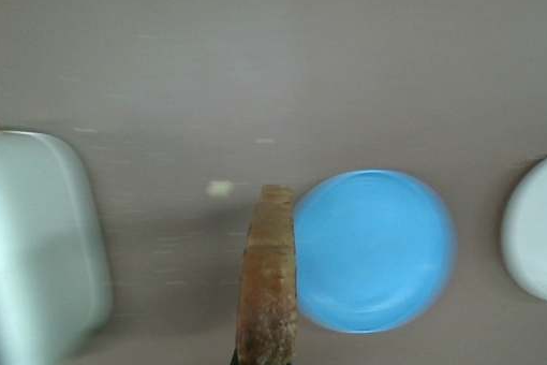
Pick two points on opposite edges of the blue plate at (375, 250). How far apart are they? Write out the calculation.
Real size ≈ 19.9 cm
Edge pixels: (371, 170), (378, 330)
Size in the image = √((378 - 371)² + (330 - 170)²) = 160 px
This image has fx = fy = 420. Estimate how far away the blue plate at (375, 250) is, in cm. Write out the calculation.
Depth = focal length × real size / size in the image = 420 × 19.9 / 160 = 52.2 cm
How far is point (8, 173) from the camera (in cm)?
32.8
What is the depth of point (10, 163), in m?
0.337
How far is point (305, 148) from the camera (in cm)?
48.0
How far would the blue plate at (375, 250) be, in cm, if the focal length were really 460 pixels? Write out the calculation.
Depth = focal length × real size / size in the image = 460 × 19.9 / 160 = 57.2 cm
